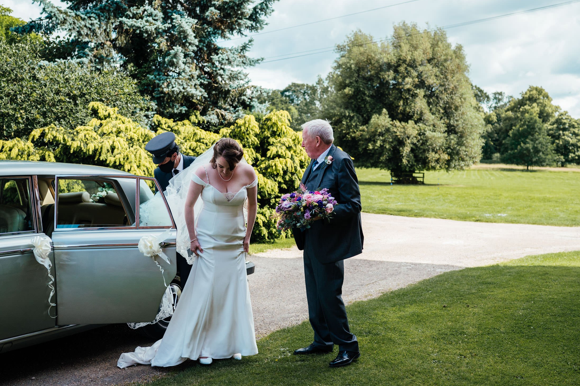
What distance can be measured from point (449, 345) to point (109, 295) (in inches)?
129

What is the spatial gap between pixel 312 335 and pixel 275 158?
21.5 ft

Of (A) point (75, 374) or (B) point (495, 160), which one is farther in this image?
(B) point (495, 160)

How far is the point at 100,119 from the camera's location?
10.6 meters

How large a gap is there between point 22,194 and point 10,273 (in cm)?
78

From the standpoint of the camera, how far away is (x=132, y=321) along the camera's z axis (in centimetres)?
413

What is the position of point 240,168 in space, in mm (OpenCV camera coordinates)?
(-457, -226, 4207)

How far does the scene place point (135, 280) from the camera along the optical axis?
4.08 metres

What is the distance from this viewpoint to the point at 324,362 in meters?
4.20

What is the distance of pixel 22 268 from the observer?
11.8ft

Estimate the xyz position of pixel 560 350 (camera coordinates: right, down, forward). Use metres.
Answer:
(2.55, 1.48, 4.32)

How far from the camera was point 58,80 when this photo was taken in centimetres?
1034

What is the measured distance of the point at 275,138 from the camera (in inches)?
444

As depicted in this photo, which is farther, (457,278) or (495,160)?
(495,160)

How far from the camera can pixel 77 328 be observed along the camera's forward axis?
13.4ft

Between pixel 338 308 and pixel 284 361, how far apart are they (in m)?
0.77

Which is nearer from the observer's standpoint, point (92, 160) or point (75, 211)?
point (75, 211)

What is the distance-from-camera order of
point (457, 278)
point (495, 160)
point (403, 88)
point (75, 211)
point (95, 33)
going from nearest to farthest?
point (75, 211), point (457, 278), point (95, 33), point (403, 88), point (495, 160)

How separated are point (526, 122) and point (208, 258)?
74409 mm

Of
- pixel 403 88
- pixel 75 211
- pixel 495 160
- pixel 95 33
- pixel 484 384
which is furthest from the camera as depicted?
pixel 495 160

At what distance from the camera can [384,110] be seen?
33484 mm

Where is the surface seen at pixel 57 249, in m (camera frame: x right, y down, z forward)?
(-1.96, 0.48, 3.78)

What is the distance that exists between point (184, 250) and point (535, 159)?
68.4 metres
